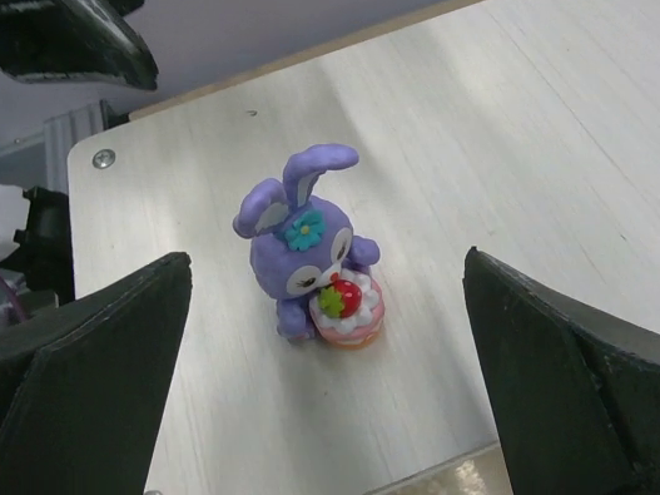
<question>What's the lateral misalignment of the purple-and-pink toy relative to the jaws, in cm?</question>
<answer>0.5 centimetres to the left.</answer>
